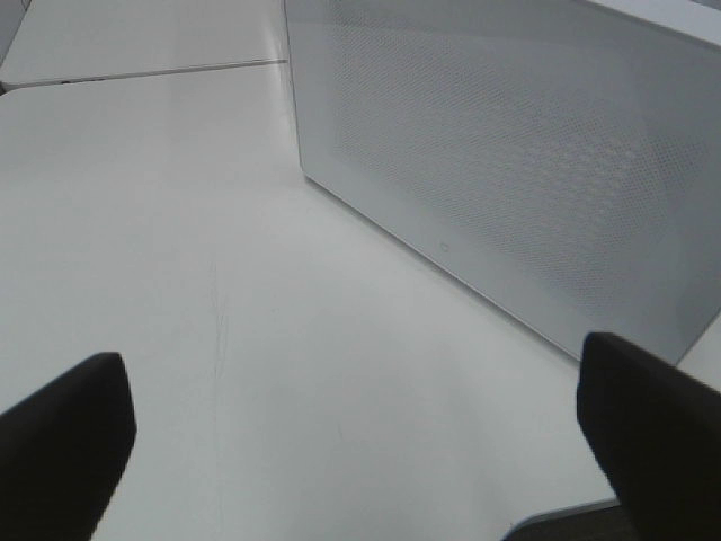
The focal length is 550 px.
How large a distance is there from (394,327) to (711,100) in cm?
26.1

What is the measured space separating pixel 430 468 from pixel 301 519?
0.285 ft

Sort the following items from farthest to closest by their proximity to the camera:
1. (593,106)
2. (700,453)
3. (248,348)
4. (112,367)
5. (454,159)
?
(248,348) → (454,159) → (593,106) → (112,367) → (700,453)

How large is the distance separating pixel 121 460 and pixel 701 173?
10.59 inches

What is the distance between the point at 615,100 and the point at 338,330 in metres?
0.253

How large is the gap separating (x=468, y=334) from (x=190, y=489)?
222mm

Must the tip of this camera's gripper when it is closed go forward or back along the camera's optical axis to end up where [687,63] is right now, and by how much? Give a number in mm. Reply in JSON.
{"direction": "forward", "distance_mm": 123}

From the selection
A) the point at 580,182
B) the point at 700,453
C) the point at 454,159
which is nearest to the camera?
the point at 700,453

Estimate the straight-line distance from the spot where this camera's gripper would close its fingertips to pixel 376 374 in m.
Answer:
0.294

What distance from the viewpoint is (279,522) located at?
1.117 ft

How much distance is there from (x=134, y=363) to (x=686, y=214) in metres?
0.373

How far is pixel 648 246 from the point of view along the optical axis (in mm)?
308

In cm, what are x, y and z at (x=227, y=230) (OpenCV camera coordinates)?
(-12.1, -1.4, 51.0)

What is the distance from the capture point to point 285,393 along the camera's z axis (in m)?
0.398

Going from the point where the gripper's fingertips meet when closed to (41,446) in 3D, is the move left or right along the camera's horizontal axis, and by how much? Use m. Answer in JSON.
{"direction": "left", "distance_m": 0.050}

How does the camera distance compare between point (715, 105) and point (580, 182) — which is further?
point (580, 182)

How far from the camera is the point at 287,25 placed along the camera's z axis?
0.435 meters

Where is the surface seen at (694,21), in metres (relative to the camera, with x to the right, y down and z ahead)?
(0.147, -0.098, 0.246)

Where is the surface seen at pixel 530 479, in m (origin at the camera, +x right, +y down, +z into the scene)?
(0.109, 0.148, 0.356)

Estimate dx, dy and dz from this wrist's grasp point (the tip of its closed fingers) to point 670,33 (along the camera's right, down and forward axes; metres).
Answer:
(0.136, -0.124, 0.123)

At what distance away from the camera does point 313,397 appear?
396 mm

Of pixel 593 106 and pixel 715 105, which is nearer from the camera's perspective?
pixel 715 105

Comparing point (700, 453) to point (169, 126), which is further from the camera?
point (169, 126)

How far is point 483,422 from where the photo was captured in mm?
382

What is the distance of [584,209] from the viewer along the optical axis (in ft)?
1.067

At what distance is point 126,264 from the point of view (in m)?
0.484

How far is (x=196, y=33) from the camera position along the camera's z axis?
766 mm
